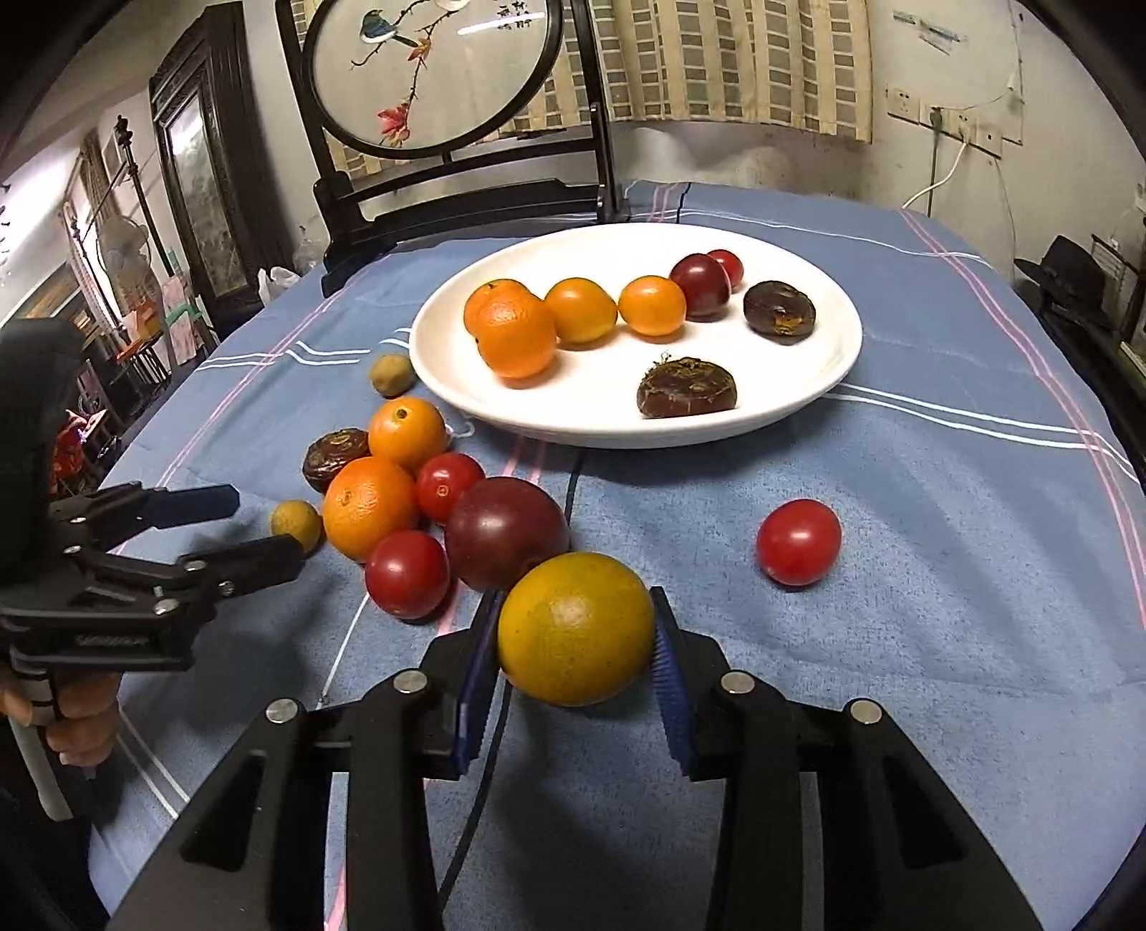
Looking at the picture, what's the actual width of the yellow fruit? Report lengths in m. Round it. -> about 0.04 m
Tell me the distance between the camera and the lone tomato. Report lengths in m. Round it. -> about 0.13 m
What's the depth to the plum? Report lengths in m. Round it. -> about 0.13 m
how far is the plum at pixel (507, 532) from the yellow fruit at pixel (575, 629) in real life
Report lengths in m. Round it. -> about 0.05 m
